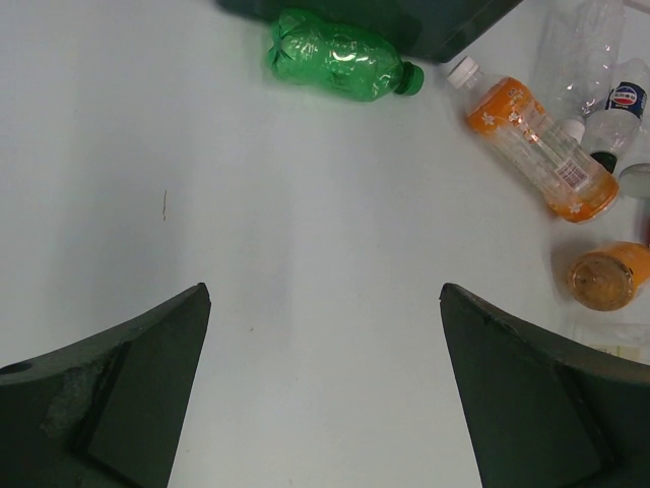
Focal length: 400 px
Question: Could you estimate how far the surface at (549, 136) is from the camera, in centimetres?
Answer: ~40.1 centimetres

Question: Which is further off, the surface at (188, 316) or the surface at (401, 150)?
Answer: the surface at (401, 150)

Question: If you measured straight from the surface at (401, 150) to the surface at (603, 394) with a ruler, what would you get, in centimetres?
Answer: ~36.7 centimetres

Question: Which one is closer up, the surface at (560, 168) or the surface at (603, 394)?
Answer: the surface at (603, 394)

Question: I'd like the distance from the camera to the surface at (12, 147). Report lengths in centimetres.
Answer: ~28.9 centimetres

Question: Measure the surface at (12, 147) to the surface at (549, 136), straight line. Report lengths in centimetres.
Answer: ~47.3 centimetres

